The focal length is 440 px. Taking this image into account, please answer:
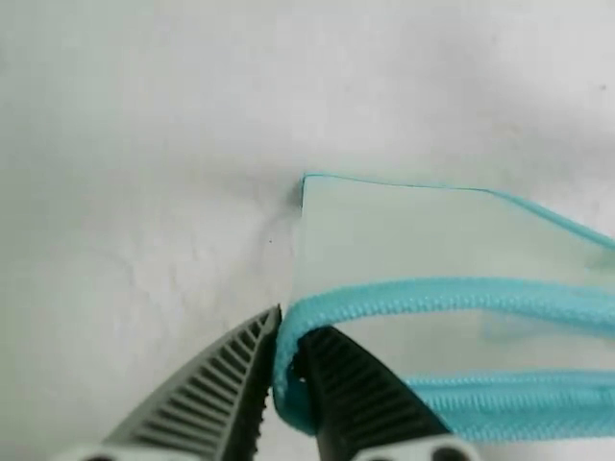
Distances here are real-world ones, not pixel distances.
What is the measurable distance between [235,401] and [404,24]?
0.795ft

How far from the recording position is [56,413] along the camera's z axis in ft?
0.92

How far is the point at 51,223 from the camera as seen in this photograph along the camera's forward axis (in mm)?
261

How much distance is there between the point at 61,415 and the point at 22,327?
0.204ft

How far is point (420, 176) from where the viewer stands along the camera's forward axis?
0.27 m

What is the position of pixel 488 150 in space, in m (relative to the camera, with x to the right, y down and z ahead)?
(0.117, -0.045, 0.267)

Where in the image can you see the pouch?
(404, 241)

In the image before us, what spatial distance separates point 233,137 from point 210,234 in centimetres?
6.0

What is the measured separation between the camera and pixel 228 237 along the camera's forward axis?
26.8 centimetres

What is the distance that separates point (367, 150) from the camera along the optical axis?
0.26 metres

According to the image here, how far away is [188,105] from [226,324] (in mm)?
135

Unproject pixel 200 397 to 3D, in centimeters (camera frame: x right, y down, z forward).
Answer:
(-1.6, 2.8, 7.2)

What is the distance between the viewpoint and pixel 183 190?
0.26m

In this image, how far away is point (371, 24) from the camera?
0.25m

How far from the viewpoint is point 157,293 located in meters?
0.27
